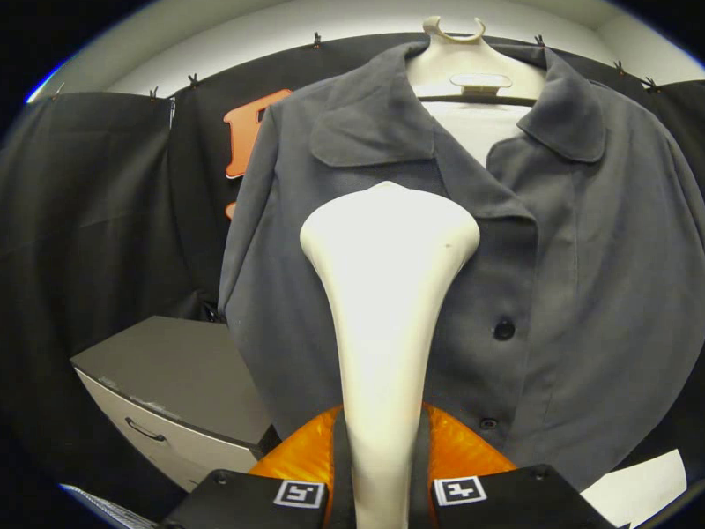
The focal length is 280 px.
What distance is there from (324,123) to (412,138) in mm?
71

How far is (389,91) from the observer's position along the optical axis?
169 mm

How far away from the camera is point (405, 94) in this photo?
0.531 feet

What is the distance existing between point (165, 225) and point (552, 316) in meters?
1.13

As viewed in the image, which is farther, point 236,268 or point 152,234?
point 152,234

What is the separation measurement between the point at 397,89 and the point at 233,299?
215mm

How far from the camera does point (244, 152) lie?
81.9cm

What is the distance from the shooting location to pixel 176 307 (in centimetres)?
89.9

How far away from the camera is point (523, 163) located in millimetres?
155

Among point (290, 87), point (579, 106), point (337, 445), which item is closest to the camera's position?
point (337, 445)

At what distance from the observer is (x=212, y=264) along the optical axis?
3.117 feet

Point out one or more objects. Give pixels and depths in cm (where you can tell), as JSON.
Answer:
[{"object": "grey drawer cabinet", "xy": [173, 391]}, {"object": "grey shirt", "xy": [569, 312], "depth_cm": 14.7}, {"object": "white garment steamer", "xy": [386, 312], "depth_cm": 11.4}, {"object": "pale hanger", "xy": [469, 57]}]

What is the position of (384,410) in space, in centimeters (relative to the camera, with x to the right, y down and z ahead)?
(1.2, 6.8, 10.0)

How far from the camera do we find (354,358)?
11.2cm

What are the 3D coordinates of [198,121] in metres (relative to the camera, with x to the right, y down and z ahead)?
(-0.604, -0.629, 0.820)

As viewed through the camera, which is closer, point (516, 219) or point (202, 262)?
point (516, 219)

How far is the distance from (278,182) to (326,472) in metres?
0.21

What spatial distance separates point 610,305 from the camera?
0.14m
